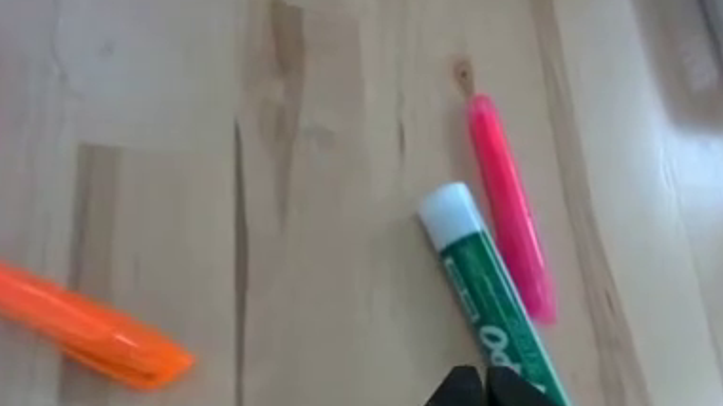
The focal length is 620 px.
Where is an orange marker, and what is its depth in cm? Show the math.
Position in the image: (93, 332)
Edge pixels: (3, 314), (24, 271)
Span in the image = sqrt((24 - 3)**2 + (314 - 271)**2) = 48 px
Real span ~ 1.1 cm
Distance = focal length * real span / span in the image = 620 * 1.1 / 48 = 14.2 cm
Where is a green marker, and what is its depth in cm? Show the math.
Position in the image: (458, 230)
Edge pixels: (467, 316), (517, 292)
Span in the image = sqrt((517 - 467)**2 + (316 - 292)**2) = 55 px
Real span ~ 1.7 cm
Distance = focal length * real span / span in the image = 620 * 1.7 / 55 = 19.2 cm
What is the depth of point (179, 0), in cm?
20.4
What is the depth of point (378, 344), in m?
0.190
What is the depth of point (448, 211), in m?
0.195
